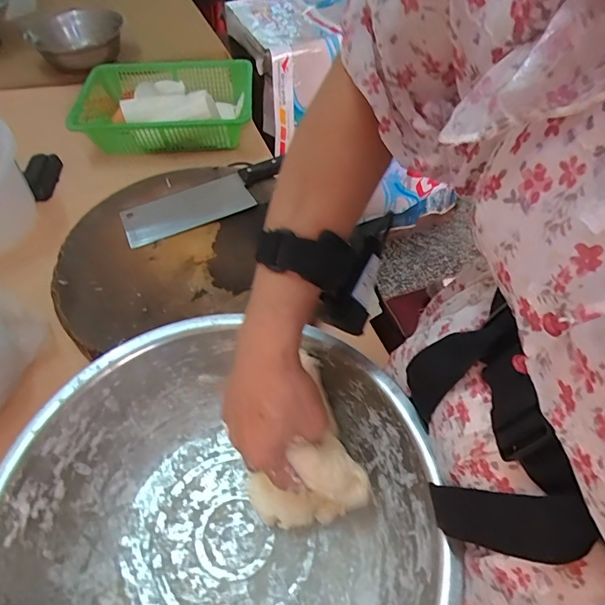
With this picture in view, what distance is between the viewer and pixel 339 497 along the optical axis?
1.114ft

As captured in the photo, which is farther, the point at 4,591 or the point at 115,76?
the point at 115,76

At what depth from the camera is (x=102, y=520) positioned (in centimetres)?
39.1

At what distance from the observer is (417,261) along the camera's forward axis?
61.53 inches

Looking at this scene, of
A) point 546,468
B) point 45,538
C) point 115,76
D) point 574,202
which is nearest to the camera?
point 574,202

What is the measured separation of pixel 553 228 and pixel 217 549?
37.9 centimetres

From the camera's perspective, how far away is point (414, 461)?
34.6cm

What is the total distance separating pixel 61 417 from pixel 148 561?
15.0 centimetres

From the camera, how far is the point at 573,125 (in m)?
0.16

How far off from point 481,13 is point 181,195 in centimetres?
51.3

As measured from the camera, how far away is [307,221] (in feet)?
0.91

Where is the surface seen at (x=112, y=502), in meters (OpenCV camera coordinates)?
(-0.180, 0.190, 0.401)

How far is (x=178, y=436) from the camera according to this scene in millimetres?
445

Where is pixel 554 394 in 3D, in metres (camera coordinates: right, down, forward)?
(0.103, 0.037, 0.173)

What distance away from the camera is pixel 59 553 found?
353 millimetres

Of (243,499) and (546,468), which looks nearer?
(546,468)

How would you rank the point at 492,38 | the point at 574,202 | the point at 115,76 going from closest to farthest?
the point at 574,202 → the point at 492,38 → the point at 115,76

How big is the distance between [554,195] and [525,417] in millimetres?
104

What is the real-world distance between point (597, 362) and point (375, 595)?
30.6cm

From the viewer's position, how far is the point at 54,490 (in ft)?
1.19

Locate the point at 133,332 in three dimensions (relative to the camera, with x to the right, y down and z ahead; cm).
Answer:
(-19.6, 3.4, 49.0)

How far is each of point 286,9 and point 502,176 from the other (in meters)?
1.09

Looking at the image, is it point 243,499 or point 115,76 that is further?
point 115,76
